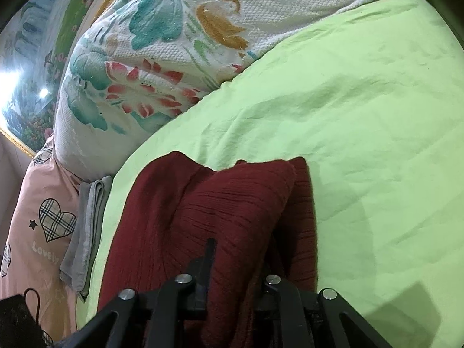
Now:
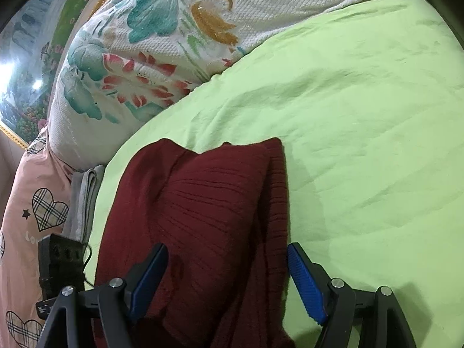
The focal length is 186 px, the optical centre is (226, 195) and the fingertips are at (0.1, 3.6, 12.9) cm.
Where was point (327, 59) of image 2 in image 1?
[350, 64]
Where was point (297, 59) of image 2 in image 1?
[316, 64]
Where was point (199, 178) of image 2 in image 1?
[216, 201]
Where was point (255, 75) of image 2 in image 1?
[270, 82]
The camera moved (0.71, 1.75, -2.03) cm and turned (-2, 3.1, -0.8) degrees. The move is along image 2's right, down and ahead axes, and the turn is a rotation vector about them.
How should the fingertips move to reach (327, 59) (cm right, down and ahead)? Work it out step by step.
Match in image 1: (350, 64)
Lens distortion: too large to triangulate
Depth ≈ 14.3 cm
Right of the camera ≈ 11.5 cm
Down from the camera ≈ -15.2 cm
Offset = (right, down, depth) − fingertips = (11.5, -15.2, 14.3) − (0.1, 3.6, 12.9) = (11.4, -18.8, 1.4) cm
Between the fingers? no
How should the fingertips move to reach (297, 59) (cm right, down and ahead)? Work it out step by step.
Match in image 1: (316, 64)
Lens distortion: too large to triangulate
Depth ≈ 17.4 cm
Right of the camera ≈ 8.9 cm
Down from the camera ≈ -17.0 cm
Offset = (right, down, depth) − fingertips = (8.9, -17.0, 17.4) − (0.1, 3.6, 12.9) = (8.8, -20.6, 4.5) cm
Between the fingers? no
